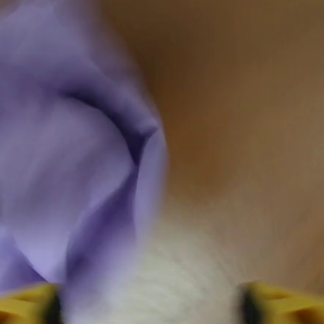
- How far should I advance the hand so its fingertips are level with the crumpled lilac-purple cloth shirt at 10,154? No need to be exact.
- 3 inches
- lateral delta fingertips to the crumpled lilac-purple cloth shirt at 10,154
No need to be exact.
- 3 inches left
